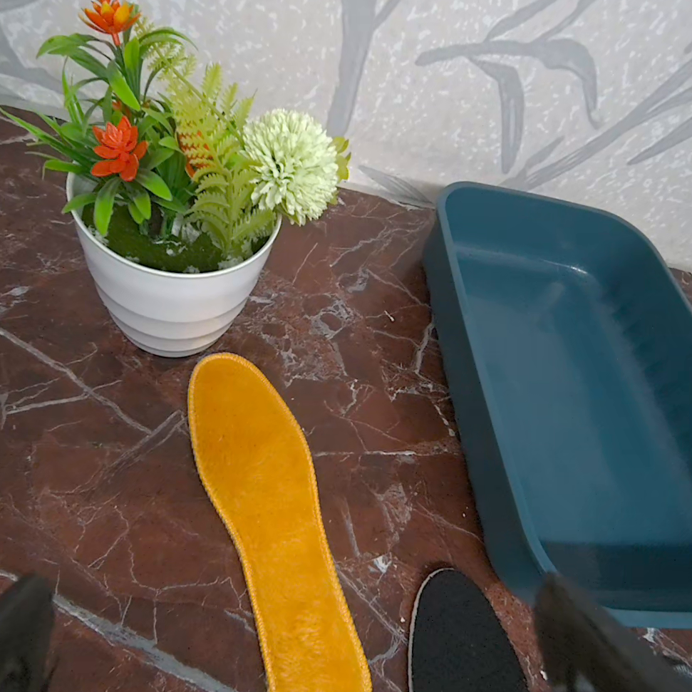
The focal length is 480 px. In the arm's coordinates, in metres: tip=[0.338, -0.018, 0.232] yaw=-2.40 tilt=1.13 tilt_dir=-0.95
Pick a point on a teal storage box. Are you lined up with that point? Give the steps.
Teal storage box: at (631, 484)
Spot straight below the gripper: (198, 675)
Error right in the picture ≈ 0.346 m
Error up in the picture ≈ 0.129 m
Picture right, in the arm's axes = (cos(yaw), sin(yaw)) = (cos(-2.40), sin(-2.40)) = (-0.737, -0.675)
Picture up, in the arm's axes = (-sin(yaw), cos(yaw)) = (0.675, -0.737)
Move = error right * picture right + error up * picture up = 0.346 * (-0.737, -0.675) + 0.129 * (0.675, -0.737) = (-0.168, -0.329) m
New position = tip + move = (0.338, -0.018) + (-0.168, -0.329) = (0.170, -0.347) m
Distance to move = sqrt((-0.168)^2 + (-0.329)^2) = 0.369 m
Lined up (within 0.02 m)? 0.369 >= 0.02, so no
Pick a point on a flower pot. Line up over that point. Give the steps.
Flower pot: at (170, 308)
Spot straight below the gripper: (198, 675)
Error right in the picture ≈ -0.044 m
Error up in the picture ≈ 0.165 m
Picture right, in the arm's axes = (cos(yaw), sin(yaw)) = (cos(-2.40), sin(-2.40)) = (-0.737, -0.675)
Picture up, in the arm's axes = (-sin(yaw), cos(yaw)) = (0.675, -0.737)
Move = error right * picture right + error up * picture up = -0.044 * (-0.737, -0.675) + 0.165 * (0.675, -0.737) = (0.144, -0.092) m
New position = tip + move = (0.338, -0.018) + (0.144, -0.092) = (0.482, -0.110) m
Distance to move = sqrt(0.144^2 + (-0.092)^2) = 0.171 m
Lined up before moving (within 0.02 m)? 0.171 >= 0.02, so no
